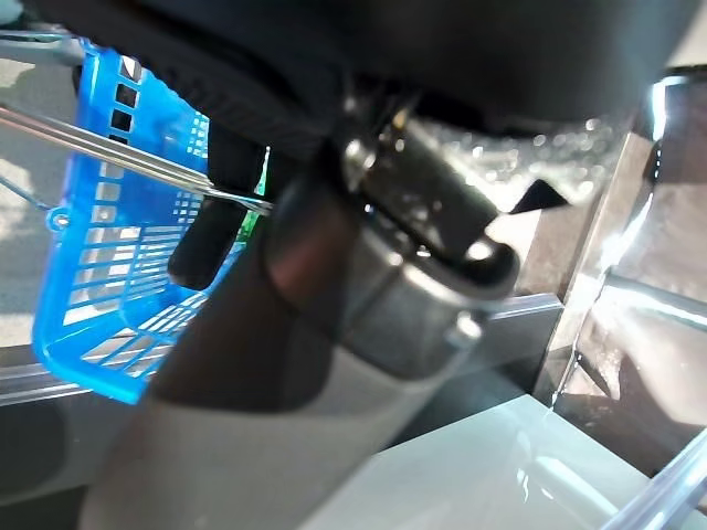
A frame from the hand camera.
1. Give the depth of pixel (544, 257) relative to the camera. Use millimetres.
Close to 970 millimetres.
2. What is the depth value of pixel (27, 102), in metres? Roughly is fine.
About 0.38 metres.
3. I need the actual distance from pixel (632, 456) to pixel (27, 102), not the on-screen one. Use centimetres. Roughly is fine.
roughly 151 centimetres
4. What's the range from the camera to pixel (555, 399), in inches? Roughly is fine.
Looks like 44 inches.
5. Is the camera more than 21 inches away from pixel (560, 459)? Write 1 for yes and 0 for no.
1
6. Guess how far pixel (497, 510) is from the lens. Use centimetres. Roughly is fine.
Depth: 66 centimetres.
